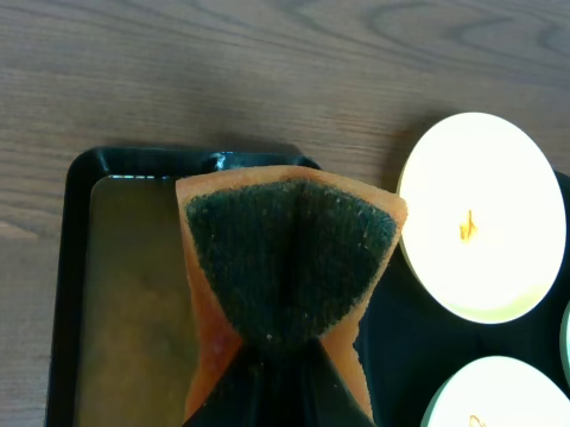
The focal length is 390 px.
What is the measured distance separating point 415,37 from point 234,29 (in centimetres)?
20.4

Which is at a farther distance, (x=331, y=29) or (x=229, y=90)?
(x=331, y=29)

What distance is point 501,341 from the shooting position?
1.143ft

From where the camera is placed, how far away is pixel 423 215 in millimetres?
336

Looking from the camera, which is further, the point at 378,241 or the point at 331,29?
the point at 331,29

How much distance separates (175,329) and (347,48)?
12.57 inches

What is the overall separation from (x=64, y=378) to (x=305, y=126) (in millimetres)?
273

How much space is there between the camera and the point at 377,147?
376 mm

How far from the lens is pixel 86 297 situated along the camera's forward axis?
0.270 meters

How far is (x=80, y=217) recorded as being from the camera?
27.0 cm

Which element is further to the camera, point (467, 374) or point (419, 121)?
point (419, 121)

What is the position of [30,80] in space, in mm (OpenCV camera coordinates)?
(-207, -109, 308)

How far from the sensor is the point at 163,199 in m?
0.304

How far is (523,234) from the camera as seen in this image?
0.361 m

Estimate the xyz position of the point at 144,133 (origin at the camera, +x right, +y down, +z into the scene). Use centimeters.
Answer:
(-11.8, -6.7, 32.0)

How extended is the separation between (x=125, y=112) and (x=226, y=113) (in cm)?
8.5

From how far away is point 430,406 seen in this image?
0.976ft
